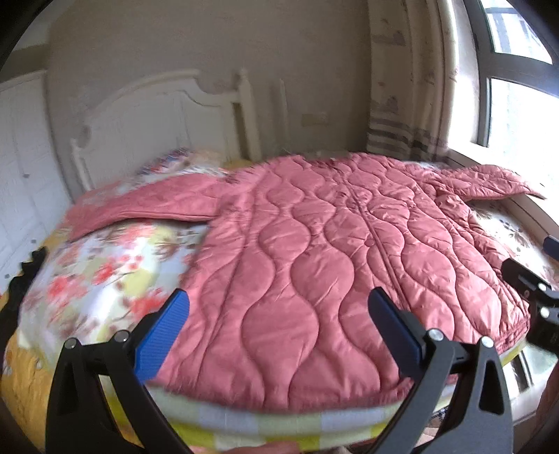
- What distance is the bed at (105, 265) from the camera at, in meters? No need to be exact. Just the number.
= 0.27
- How long would a straight line from the pink quilted coat at (332, 265) to the bed at (105, 265) be, in meters? No need to be exact. Just the number.
= 0.36
- I'd like to know how much farther the spot at (143, 156) is than the spot at (291, 235) from where the camera is. (in meters) No need to be exact. Just the number.
= 0.86
- Straight-line distance, the white headboard at (157, 115) to the striped curtain at (409, 105), in meters? No need to be exact. Just the number.
= 1.35
- What is the depth value of the striped curtain at (409, 105), in meters? No need to be exact. Just the number.
= 0.67
- is the pink quilted coat at (332, 265) closer than 0.15 m to the camera
= nope
- hey which is further back, the white headboard at (157, 115) or the spot at (213, 344)
= white headboard at (157, 115)
- Would the spot at (202, 268) be farther from the viewpoint than the spot at (183, 151)?
= nope
